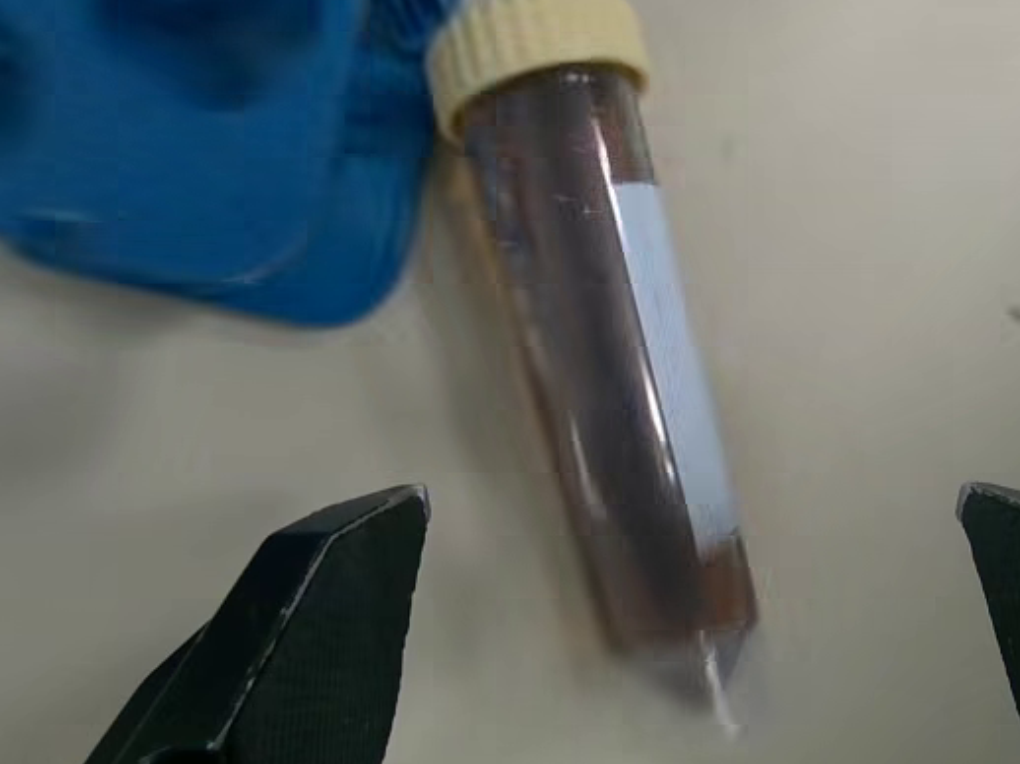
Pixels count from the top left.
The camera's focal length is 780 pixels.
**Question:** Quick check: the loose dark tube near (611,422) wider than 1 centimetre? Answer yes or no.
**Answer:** Yes.

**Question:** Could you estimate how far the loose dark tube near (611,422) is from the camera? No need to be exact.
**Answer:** 13 centimetres.

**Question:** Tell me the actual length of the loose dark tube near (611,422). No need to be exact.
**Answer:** 12 centimetres.

